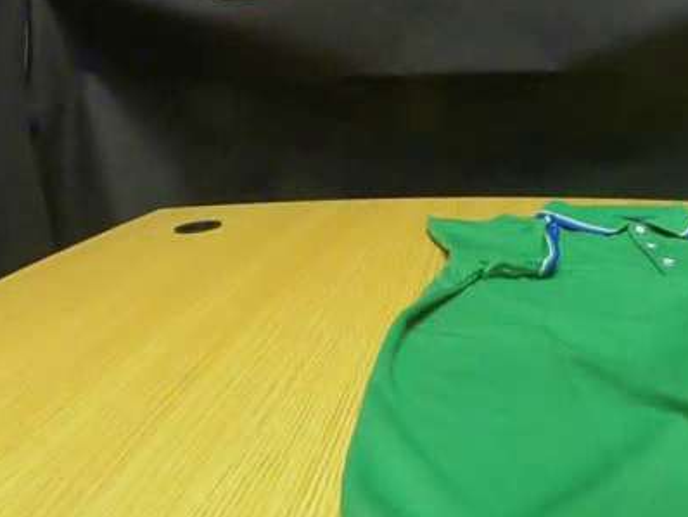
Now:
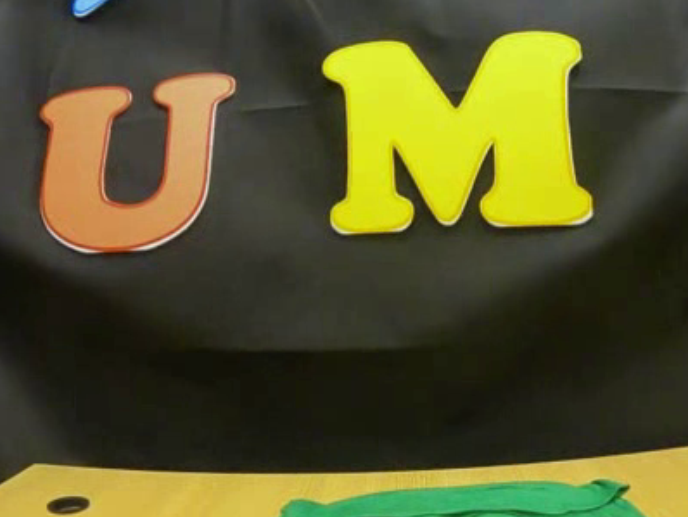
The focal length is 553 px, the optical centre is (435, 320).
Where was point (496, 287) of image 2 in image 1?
[656, 21]
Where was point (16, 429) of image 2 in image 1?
[138, 182]
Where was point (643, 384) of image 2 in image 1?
out of view
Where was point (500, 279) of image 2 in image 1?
[659, 14]
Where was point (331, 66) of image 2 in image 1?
out of view
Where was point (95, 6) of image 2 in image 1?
out of view
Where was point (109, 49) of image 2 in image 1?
out of view
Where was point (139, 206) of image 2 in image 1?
out of view
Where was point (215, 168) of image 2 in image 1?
out of view
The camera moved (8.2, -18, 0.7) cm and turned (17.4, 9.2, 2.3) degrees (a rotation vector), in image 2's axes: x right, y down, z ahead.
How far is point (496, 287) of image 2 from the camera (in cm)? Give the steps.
Match in image 1: (656, 21)
Lens distortion: too large to triangulate
Depth ≈ 67.2 cm
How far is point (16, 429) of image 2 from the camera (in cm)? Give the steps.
Match in image 1: (138, 182)
Lens distortion: too large to triangulate
Depth ≈ 64.6 cm
